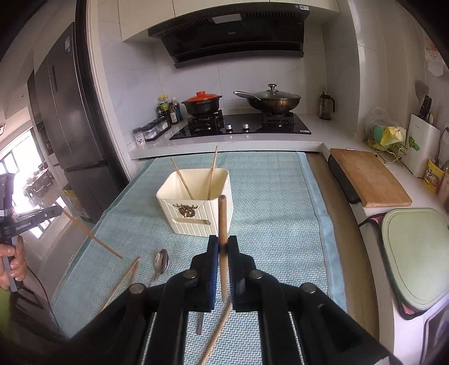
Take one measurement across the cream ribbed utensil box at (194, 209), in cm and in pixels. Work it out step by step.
True size ≈ 18.0 cm
Endpoints: (193, 169), (195, 235)
Size in pixels = √((195 - 193)² + (235 - 169)²) = 66 px
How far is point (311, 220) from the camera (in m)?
0.412
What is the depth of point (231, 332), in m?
0.244
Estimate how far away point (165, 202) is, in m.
0.379
